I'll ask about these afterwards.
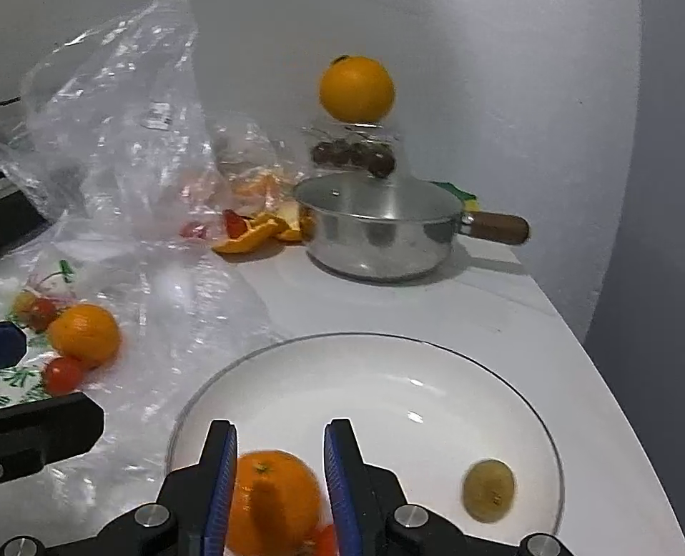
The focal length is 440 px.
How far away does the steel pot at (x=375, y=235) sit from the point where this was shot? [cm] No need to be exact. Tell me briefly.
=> The camera is 37 cm from the steel pot at (x=375, y=235).
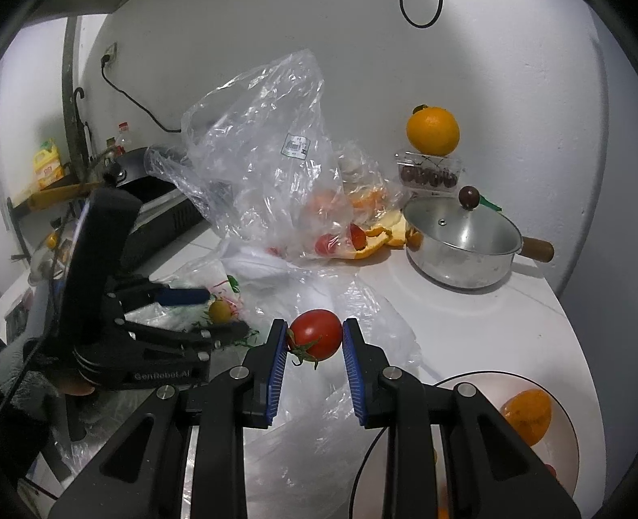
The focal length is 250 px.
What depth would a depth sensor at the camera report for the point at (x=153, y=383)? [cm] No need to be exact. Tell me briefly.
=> That's 10 cm.
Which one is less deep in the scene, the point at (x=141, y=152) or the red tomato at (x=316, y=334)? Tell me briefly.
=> The red tomato at (x=316, y=334) is closer to the camera.
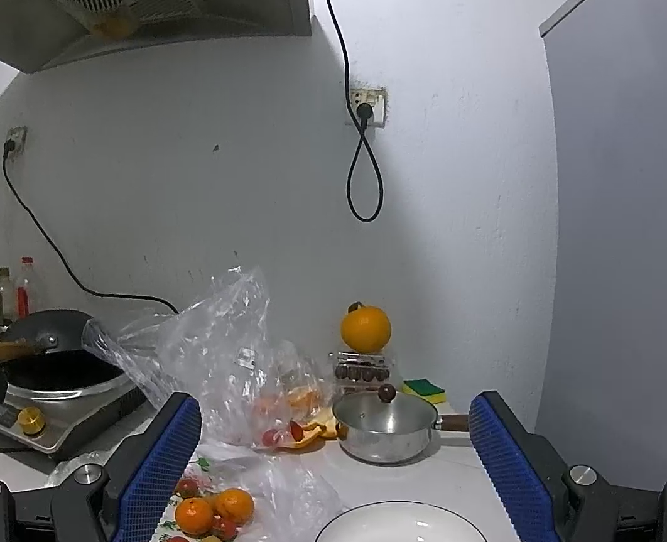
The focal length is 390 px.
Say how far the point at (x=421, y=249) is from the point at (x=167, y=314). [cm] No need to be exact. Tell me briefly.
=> 56 cm
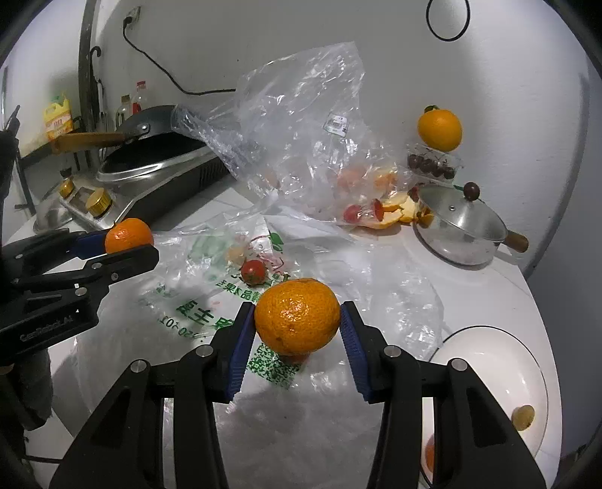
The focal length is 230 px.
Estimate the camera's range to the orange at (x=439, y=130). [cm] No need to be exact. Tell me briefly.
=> Approximately 34 cm.
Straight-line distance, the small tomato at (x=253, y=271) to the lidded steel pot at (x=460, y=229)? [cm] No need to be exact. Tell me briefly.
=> About 26 cm.
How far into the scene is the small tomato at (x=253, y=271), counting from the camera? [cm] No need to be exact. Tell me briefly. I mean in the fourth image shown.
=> Somewhere near 23 cm.
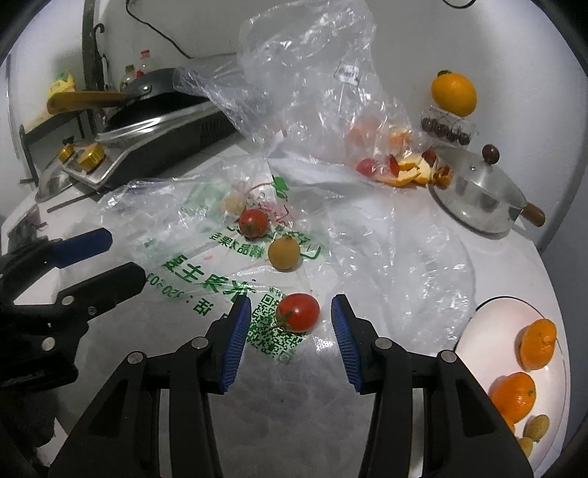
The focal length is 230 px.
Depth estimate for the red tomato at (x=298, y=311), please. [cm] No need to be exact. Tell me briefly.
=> It's roughly 13 cm from the lens.
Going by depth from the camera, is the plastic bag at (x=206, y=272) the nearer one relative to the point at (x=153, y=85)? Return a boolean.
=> True
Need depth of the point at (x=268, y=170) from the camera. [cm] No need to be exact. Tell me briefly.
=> Looks like 20 cm.
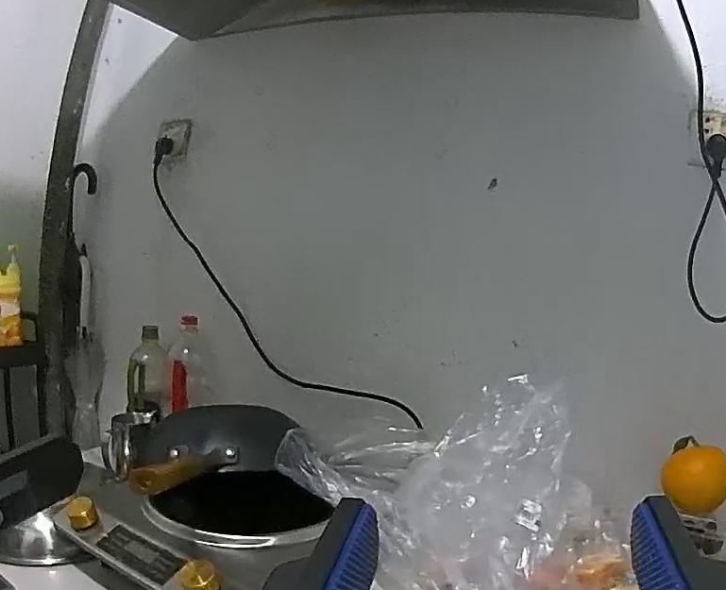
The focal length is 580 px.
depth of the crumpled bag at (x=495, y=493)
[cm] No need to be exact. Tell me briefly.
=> I'd estimate 56 cm.
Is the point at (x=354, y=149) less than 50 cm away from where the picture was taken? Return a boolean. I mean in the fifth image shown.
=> True
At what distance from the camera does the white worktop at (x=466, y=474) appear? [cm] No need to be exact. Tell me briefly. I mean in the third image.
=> 48 cm, roughly.
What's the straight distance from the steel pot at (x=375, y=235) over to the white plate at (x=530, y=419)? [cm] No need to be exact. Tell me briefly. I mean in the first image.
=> Estimated: 21 cm.
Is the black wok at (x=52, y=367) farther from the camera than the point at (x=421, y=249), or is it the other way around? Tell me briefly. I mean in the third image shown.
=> The point at (x=421, y=249) is further away.
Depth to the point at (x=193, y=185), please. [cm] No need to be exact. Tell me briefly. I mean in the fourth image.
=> Estimated at 37 cm.
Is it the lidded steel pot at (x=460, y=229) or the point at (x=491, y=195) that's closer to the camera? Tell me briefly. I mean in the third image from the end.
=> It's the lidded steel pot at (x=460, y=229).
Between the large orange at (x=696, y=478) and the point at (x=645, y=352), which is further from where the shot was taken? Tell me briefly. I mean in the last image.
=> The point at (x=645, y=352).
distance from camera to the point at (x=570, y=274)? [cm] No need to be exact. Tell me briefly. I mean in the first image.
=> 73 cm, roughly.
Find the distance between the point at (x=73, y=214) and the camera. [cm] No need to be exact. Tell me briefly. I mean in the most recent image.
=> 128 cm.
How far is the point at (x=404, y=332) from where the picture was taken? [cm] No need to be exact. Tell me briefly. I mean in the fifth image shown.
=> Roughly 13 cm from the viewpoint.
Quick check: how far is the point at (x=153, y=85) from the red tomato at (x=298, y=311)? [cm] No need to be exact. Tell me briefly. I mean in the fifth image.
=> roughly 49 cm
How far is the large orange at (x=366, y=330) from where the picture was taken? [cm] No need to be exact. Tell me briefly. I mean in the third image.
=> That's 70 cm.
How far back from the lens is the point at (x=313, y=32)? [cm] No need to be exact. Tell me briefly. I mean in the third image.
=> Estimated at 80 cm.
